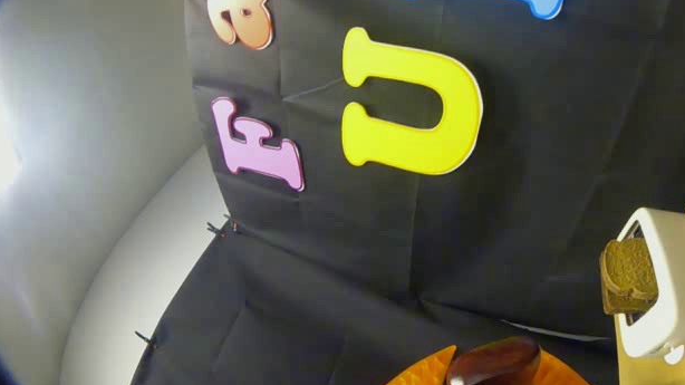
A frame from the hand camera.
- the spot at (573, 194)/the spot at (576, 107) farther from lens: the spot at (573, 194)
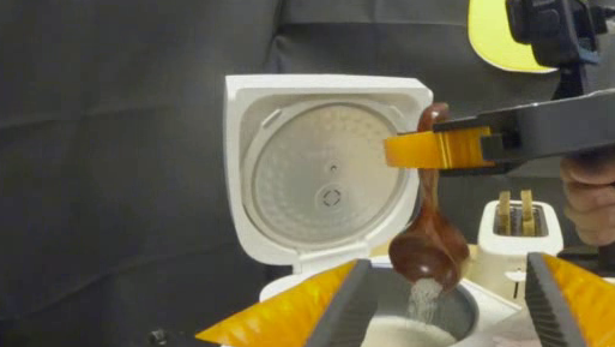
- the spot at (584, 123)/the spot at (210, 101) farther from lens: the spot at (210, 101)
